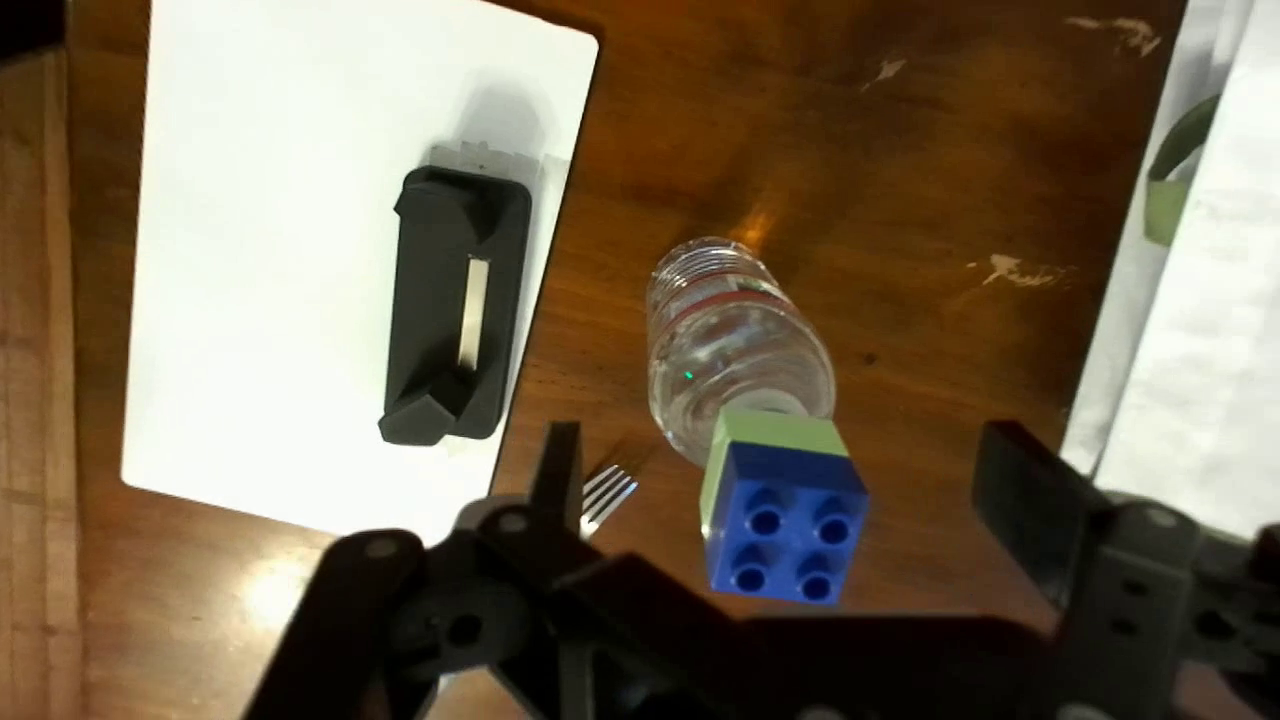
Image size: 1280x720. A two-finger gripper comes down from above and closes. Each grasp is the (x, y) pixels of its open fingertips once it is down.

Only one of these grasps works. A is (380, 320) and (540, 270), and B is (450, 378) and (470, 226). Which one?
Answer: A

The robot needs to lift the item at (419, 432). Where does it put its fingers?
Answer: [[379, 290], [539, 319]]

